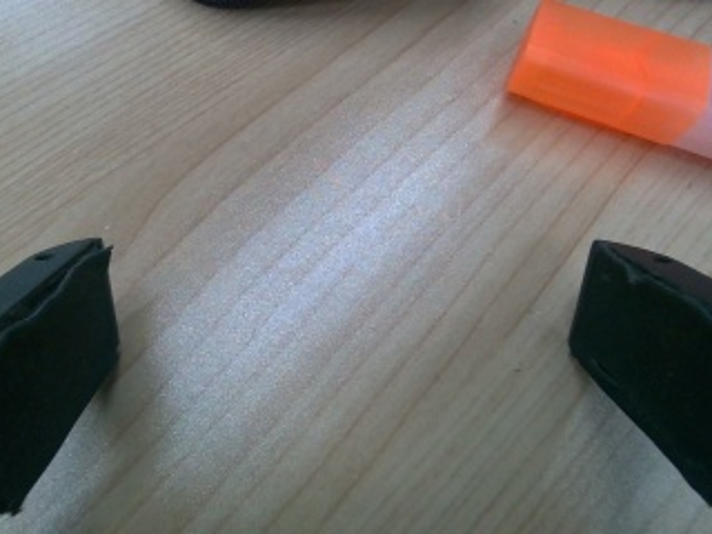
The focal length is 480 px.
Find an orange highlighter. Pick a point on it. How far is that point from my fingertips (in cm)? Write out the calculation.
Where the fingertips would meet: at (356, 275), depth ~ 11.2 cm
Orange highlighter: at (641, 81), depth ~ 10.6 cm
Ahead = object depth - fingertip depth = 10.6 - 11.2 = -0.6 cm
Right of the fingertips ~ 6.3 cm
Down from the fingertips ~ -4.3 cm
Straight-line distance = sqrt(ahead**2 + right**2 + down**2) = sqrt((-0.6)**2 + 6.3**2 + (-4.3)**2) = 7.7 cm
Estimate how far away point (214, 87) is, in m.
0.12
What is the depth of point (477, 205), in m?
0.11
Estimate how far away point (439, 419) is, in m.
0.09
